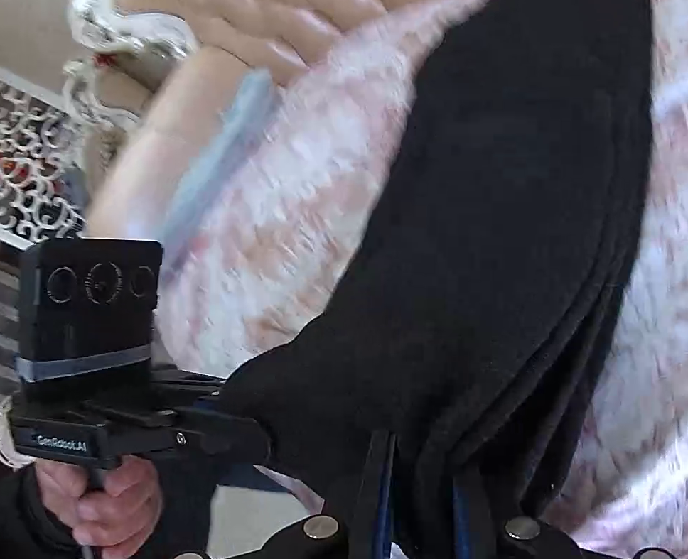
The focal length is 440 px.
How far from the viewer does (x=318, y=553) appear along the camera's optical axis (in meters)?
0.07

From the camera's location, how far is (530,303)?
149 mm

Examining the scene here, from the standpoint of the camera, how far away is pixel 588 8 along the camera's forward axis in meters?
0.23

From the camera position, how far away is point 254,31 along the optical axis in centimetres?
79.7

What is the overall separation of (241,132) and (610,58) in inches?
22.47

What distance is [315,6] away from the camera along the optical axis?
677 mm

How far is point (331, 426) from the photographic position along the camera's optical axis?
166 millimetres

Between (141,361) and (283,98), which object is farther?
(283,98)

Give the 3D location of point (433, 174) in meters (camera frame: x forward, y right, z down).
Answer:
(0.234, 0.048, -0.059)

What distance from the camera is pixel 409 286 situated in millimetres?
193

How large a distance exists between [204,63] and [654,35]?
0.91 metres

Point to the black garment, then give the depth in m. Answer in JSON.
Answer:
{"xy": [516, 237], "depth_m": 0.174}

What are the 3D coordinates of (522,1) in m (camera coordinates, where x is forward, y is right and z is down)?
(0.294, 0.137, -0.242)

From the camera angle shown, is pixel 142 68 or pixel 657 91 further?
pixel 142 68

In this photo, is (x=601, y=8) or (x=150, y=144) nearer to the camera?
(x=601, y=8)

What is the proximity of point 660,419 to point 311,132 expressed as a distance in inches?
18.11

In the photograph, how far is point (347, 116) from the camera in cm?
44.7

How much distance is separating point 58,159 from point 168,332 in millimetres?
2375
